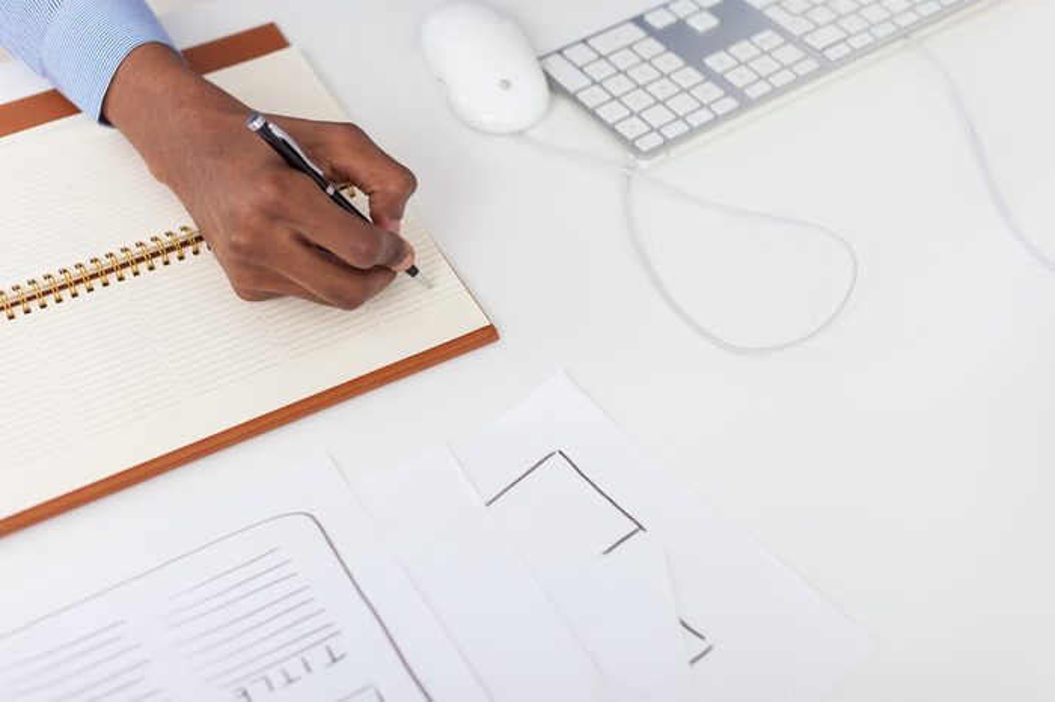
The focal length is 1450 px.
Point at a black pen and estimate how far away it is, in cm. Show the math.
Location: (312, 172)
Edges: (250, 115), (431, 285)
Apparent size = √((431 − 250)² + (285 − 115)²) = 248 px
Actual size ≈ 13.0 cm
Distance from the camera = focal length × actual size / apparent size = 1450 × 13.0 / 248 = 76.0 cm
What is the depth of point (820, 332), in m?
0.781
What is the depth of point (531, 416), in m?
0.749
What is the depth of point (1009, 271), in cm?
80.7
